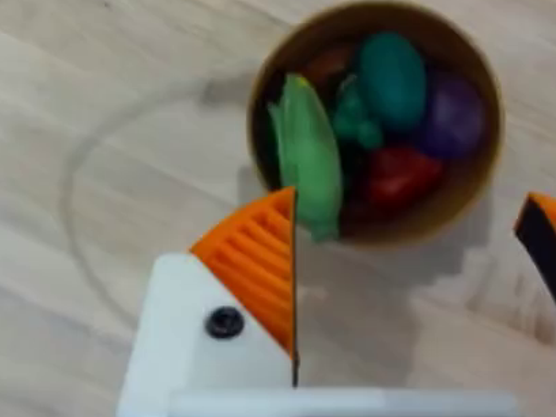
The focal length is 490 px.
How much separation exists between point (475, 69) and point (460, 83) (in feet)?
0.040

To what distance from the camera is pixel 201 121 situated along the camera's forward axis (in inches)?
15.30

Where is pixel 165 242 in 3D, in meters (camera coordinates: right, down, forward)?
(-0.088, 0.027, 0.388)

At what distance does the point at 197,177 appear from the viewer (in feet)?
1.273

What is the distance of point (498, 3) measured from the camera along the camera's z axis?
37.8cm

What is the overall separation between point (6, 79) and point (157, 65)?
119 millimetres

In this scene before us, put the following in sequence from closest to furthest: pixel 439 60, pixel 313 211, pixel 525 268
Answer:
pixel 313 211 → pixel 439 60 → pixel 525 268

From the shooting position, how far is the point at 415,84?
305mm

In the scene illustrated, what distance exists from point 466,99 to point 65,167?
0.974 ft

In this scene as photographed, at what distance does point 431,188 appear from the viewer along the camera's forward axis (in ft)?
1.063

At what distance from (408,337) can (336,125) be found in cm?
17.6

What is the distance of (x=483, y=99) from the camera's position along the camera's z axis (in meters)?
0.293

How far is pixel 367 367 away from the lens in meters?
0.381

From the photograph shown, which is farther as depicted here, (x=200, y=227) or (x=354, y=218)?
(x=200, y=227)

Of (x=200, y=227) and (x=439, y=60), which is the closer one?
(x=439, y=60)

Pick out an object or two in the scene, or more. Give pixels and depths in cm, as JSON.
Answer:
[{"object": "vegetable", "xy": [307, 155], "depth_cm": 28.3}]

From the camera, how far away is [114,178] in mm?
390

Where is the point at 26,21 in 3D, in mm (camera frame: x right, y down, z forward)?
(-196, -146, 393)
